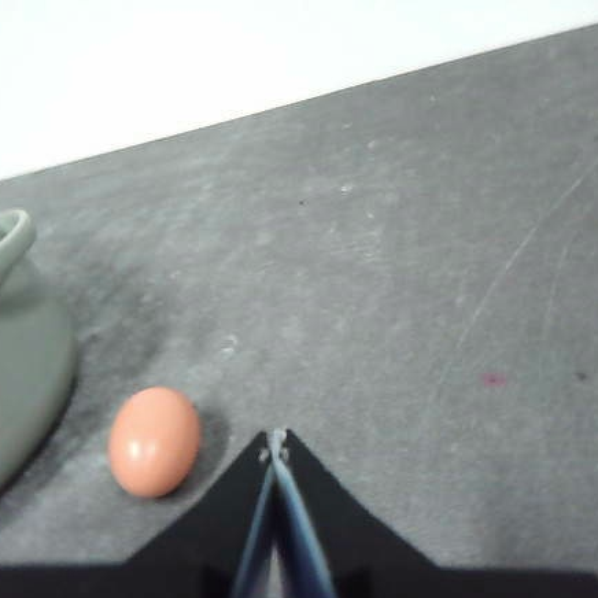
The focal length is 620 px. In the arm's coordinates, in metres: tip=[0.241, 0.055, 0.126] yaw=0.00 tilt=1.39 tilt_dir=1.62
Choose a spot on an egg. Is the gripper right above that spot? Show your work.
Egg: pixel (152, 440)
Going straight down, the gripper lands: below the image
Gap right in the image ~ -0.082 m
Gap up in the image ~ 0.115 m
Image right, in the arm's axes = (cos(yaw), sin(yaw)) = (cos(0.00), sin(0.00)) = (1.000, 0.000)
Image up, in the arm's axes = (-sin(yaw), cos(yaw)) = (0.000, 1.000)
Move = gap right * image right + gap up * image up = -0.082 * (1.000, 0.000) + 0.115 * (0.000, 1.000) = (-0.082, 0.115) m
New position = tip + move = (0.241, 0.055) + (-0.082, 0.115) = (0.159, 0.170) m
Length of the move = sqrt((-0.082)**2 + 0.115**2) = 0.141 m
Lined up (within 0.02 m)? 0.141 >= 0.02, so no
